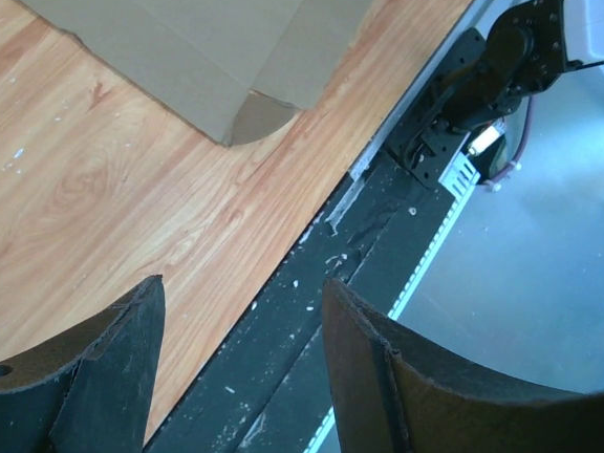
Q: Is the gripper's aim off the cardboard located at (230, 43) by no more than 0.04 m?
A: no
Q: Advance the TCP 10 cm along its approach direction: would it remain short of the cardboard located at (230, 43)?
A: yes
